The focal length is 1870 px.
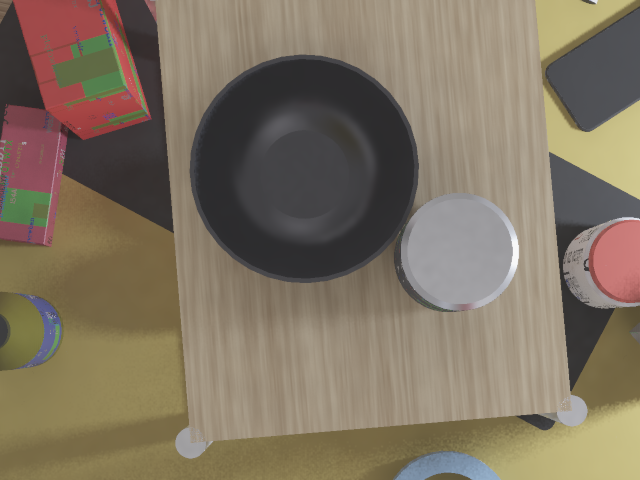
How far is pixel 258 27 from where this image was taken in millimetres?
1285

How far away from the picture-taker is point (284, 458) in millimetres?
1604

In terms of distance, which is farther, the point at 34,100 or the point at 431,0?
the point at 34,100

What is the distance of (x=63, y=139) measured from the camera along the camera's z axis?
1.59m

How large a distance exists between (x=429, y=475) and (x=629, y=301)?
242 mm

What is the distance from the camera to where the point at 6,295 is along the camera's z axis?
1470 mm

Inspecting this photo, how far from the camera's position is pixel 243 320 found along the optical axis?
50.22 inches

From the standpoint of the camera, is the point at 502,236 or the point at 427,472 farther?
the point at 427,472

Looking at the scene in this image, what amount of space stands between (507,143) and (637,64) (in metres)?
0.37

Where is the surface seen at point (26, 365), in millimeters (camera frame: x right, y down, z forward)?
(-237, 101, 1510)

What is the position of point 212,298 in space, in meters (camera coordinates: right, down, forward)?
(-0.073, 0.040, 1.276)

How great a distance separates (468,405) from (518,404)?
0.112ft

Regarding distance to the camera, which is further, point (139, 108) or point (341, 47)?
point (139, 108)

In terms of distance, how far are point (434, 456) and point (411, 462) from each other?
0.073ft

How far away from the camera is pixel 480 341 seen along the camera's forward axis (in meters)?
1.27

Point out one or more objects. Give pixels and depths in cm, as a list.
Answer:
- box (30, 174): 157.2 cm
- bowl (304, 168): 127.7 cm

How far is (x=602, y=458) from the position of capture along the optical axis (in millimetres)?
1604

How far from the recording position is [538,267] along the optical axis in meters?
1.28
